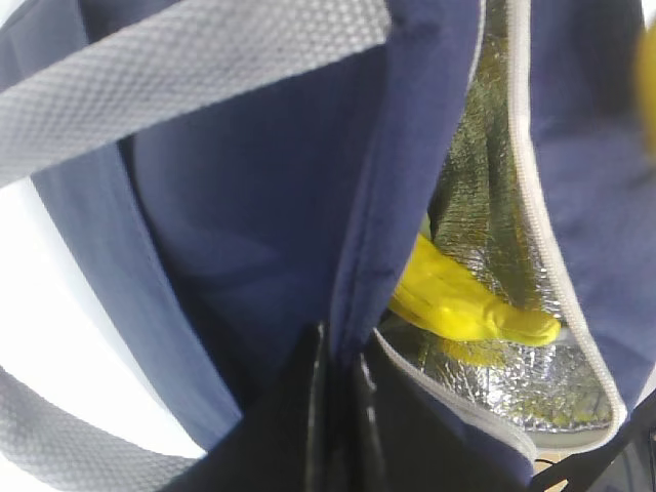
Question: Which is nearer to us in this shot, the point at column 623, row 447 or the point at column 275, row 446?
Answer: point at column 275, row 446

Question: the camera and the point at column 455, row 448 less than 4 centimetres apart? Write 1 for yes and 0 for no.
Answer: 0

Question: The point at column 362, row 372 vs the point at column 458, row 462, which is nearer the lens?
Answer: point at column 458, row 462

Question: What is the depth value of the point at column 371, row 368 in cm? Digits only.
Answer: 9.6

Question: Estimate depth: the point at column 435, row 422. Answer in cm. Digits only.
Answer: 7.8

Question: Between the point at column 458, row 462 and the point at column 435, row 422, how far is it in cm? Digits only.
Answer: 1.2

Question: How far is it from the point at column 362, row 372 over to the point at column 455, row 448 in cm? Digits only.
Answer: 2.6

